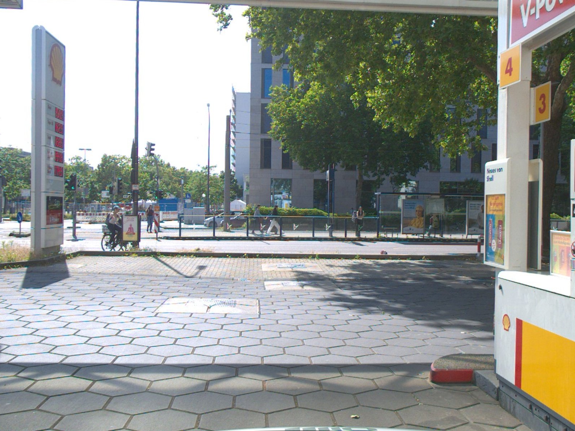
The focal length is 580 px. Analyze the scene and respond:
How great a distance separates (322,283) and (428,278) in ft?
9.05

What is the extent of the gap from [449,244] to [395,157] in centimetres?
2480

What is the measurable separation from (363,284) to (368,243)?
17.7 meters

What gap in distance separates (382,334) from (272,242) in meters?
22.6

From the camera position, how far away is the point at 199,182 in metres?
80.1

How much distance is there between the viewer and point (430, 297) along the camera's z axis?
10.5 meters

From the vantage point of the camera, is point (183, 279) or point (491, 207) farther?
point (183, 279)

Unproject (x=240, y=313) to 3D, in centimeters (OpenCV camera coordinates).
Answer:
(-70, 140, 872)

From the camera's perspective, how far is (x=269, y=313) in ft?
29.1

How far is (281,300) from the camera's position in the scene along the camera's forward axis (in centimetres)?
1017

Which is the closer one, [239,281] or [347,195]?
[239,281]

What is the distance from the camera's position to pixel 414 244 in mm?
29586

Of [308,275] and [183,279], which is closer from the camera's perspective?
[183,279]

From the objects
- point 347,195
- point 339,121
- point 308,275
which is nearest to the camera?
point 308,275

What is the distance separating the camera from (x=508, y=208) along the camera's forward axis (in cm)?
480

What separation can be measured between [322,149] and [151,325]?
47588mm

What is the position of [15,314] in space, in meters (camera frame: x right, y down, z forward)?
(-3.83, 1.33, 8.25)

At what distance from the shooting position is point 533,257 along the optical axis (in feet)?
16.1

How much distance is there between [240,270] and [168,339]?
25.9ft

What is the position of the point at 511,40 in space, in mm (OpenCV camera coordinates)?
(1890, -1407, 4842)

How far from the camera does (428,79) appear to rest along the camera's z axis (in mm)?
17616

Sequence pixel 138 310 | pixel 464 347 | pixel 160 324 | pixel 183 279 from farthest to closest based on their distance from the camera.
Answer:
pixel 183 279, pixel 138 310, pixel 160 324, pixel 464 347

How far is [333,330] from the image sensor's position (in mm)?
7522
